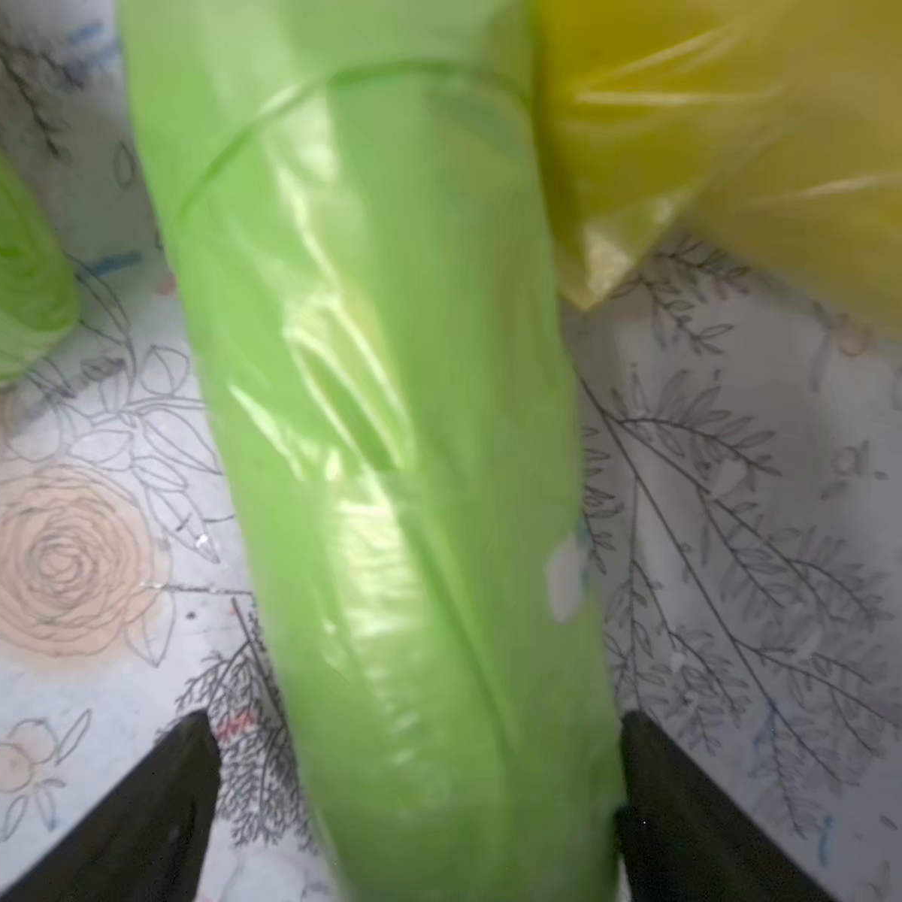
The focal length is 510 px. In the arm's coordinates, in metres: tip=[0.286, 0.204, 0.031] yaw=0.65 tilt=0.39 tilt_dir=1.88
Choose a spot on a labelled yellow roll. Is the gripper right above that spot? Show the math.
Labelled yellow roll: at (871, 196)
Where the gripper would land: (417, 739)
Gap right in the image: about 0.058 m
Gap up in the image: about 0.085 m
Image right, in the arm's axes = (cos(yaw), sin(yaw)) = (cos(0.65), sin(0.65)) = (0.796, 0.605)
Image up, in the arm's axes = (-sin(yaw), cos(yaw)) = (-0.605, 0.796)
Move = gap right * image right + gap up * image up = 0.058 * (0.796, 0.605) + 0.085 * (-0.605, 0.796) = (-0.005, 0.103) m
Target = tip + move = (0.286, 0.204) + (-0.005, 0.103) = (0.281, 0.307) m
Distance to move = sqrt((-0.005)^2 + 0.103^2) = 0.103 m
Lined up (within 0.02 m)? 0.103 >= 0.02, so no
